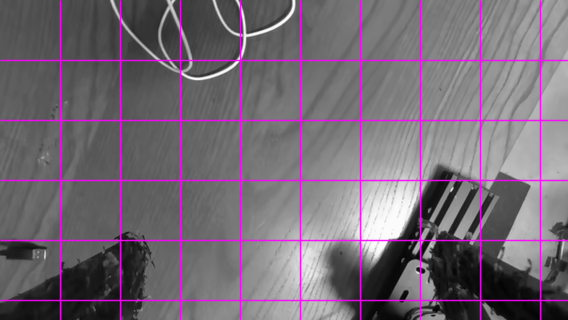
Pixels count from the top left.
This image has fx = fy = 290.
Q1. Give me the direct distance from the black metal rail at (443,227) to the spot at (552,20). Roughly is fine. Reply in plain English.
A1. From the black metal rail at (443,227) to the spot at (552,20) it is 255 mm.

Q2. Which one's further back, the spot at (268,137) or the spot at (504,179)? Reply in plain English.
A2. Of the spot at (268,137) and the spot at (504,179), the one sitting further away is the spot at (504,179).

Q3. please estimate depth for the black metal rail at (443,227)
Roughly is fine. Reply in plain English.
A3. From the look of it, the black metal rail at (443,227) is 317 mm from the camera.

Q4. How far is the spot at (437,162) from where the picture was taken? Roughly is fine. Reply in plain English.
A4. Seen from the camera, the spot at (437,162) lies at a depth of 332 mm.

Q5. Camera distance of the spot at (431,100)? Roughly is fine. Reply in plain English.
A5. Measured from the camera, the spot at (431,100) is 324 mm away.

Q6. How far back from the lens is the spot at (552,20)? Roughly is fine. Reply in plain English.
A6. The z-distance from the camera to the spot at (552,20) is 313 mm.

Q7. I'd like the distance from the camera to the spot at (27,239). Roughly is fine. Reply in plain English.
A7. Looking through the camera, the spot at (27,239) is about 347 mm away.

